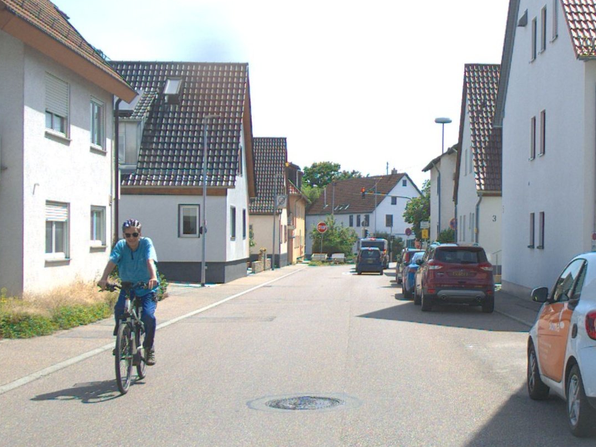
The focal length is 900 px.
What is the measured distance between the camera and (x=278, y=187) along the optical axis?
67964 millimetres

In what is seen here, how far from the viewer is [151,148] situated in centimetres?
3975

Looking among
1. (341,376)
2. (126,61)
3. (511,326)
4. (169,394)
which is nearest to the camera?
(169,394)

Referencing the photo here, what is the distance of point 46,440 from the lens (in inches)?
291

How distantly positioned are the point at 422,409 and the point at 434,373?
2.37 metres

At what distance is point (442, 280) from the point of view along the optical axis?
71.5 feet

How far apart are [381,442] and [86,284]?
1455 cm

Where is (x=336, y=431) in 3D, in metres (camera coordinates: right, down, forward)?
(0.32, 1.65, 7.42)

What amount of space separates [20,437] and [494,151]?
32.5 meters

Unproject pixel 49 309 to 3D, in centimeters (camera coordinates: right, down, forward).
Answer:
(-448, 149, 1669)

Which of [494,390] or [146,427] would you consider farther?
[494,390]

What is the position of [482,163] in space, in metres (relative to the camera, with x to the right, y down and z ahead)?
(7.84, -2.44, 37.66)

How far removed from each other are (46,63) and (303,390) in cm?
1309

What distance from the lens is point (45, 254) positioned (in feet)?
66.5

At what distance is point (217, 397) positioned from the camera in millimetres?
9233

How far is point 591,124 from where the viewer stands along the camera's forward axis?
20.5 m

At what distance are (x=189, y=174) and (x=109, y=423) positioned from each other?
102ft

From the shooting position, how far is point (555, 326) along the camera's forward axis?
27.2 feet

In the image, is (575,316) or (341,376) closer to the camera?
(575,316)

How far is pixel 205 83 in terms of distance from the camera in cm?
4194

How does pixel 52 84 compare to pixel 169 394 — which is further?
pixel 52 84

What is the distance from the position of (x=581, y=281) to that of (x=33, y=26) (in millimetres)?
13130

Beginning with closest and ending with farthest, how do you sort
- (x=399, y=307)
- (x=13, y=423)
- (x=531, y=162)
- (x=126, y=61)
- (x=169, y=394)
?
(x=13, y=423) → (x=169, y=394) → (x=399, y=307) → (x=531, y=162) → (x=126, y=61)
